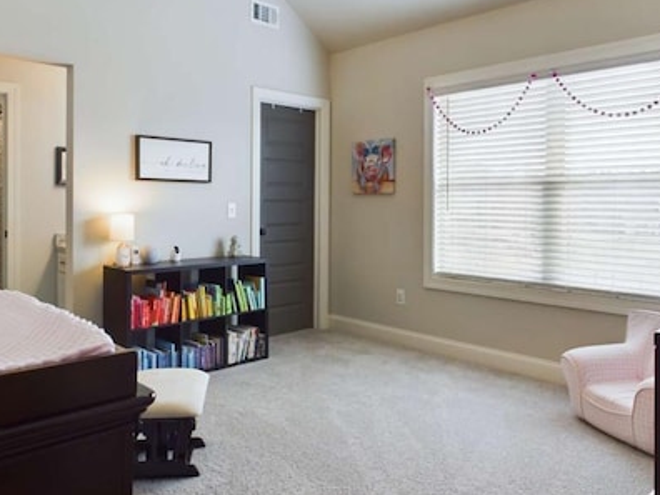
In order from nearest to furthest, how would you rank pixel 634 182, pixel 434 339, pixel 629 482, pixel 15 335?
pixel 15 335 < pixel 629 482 < pixel 634 182 < pixel 434 339

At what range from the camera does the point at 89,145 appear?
382 cm

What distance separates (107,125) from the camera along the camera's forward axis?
391 cm

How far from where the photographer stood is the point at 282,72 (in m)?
4.96

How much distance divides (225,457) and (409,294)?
2.43 m

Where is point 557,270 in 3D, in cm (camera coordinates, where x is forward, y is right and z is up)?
(401, 152, -14)

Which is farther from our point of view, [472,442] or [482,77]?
[482,77]

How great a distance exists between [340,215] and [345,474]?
299cm

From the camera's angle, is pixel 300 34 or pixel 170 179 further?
pixel 300 34

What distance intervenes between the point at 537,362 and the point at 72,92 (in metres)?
3.59

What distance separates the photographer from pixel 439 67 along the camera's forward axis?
14.9ft

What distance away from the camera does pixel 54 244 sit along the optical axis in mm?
4903

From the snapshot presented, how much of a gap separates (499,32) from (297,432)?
120 inches

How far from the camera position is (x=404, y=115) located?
482 centimetres

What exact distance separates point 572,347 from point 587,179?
110 centimetres

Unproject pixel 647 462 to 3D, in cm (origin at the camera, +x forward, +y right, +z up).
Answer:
(287, 146, -98)

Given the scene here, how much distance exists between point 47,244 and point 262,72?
230 centimetres

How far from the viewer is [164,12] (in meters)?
4.13

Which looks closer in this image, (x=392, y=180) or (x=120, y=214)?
(x=120, y=214)

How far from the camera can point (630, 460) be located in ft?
9.47

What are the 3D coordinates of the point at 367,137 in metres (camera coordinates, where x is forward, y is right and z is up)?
(5.11, 0.33, 0.97)

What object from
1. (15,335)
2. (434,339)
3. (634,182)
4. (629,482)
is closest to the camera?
(15,335)

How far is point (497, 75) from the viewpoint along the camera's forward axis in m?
4.18
